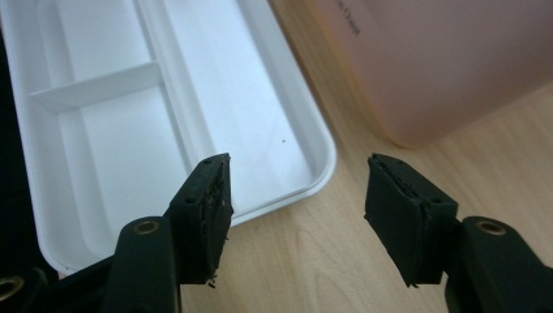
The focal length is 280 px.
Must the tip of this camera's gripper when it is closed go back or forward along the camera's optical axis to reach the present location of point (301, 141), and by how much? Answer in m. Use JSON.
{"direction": "forward", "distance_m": 0.080}

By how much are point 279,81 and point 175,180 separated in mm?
99

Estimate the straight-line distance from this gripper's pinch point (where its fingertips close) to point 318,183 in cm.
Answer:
4.7

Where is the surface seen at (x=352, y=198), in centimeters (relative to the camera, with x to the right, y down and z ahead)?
(5.1, 2.7, 18.6)

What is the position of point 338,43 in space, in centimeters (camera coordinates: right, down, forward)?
(4.7, -8.5, 21.2)

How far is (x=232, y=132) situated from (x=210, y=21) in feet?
0.307

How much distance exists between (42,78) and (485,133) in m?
0.316

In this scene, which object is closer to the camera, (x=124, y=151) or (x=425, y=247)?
(x=425, y=247)

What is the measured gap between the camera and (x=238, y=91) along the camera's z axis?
201mm

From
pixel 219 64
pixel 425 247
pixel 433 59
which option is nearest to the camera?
pixel 425 247

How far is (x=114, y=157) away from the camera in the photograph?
18.2 cm

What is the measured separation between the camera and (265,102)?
0.659 ft

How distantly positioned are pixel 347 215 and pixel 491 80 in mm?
106

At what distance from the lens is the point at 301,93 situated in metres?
0.185

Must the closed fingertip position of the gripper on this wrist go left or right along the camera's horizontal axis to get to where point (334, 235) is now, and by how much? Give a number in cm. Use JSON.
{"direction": "right", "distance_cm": 2.8}

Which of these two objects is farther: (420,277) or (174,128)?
(174,128)

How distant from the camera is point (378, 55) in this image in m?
0.179

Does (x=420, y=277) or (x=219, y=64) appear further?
(x=219, y=64)

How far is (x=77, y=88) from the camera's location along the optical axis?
0.177m

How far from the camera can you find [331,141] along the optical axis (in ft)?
0.539

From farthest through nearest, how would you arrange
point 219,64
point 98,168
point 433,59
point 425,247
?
point 219,64 → point 98,168 → point 433,59 → point 425,247

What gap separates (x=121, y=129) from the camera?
188 millimetres

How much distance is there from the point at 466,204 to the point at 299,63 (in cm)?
15.4

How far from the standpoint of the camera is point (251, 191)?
7.18 inches

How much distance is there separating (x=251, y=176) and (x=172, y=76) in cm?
9.3

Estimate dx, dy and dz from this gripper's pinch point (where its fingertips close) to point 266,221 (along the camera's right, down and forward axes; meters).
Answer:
(-0.014, 0.032, 0.065)

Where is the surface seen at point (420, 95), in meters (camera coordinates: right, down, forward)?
(0.085, -0.036, 0.165)
